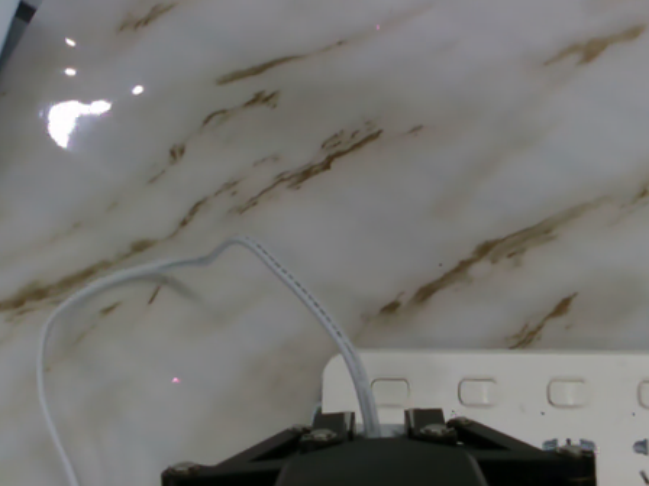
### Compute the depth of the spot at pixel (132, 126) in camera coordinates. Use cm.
36.8 centimeters.

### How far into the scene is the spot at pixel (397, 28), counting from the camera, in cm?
35.5 centimeters.

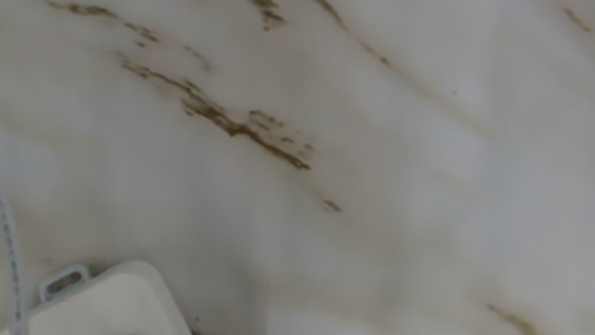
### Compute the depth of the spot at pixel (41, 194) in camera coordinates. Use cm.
28.9 centimeters.

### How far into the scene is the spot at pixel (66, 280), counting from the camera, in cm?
29.2 centimeters.

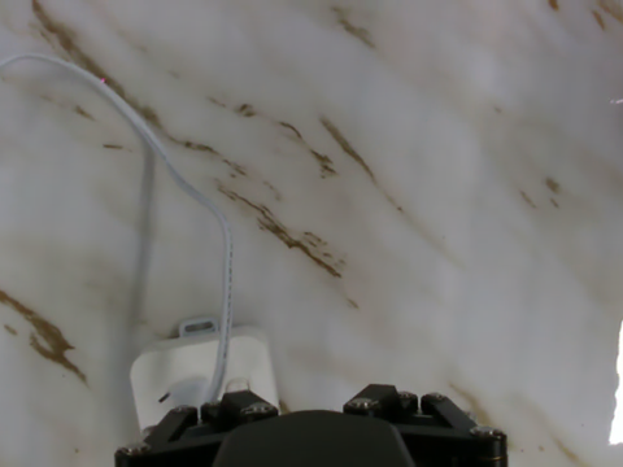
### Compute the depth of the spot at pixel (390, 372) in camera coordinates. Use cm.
35.1 centimeters.

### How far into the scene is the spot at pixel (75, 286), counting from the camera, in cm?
33.7 centimeters.

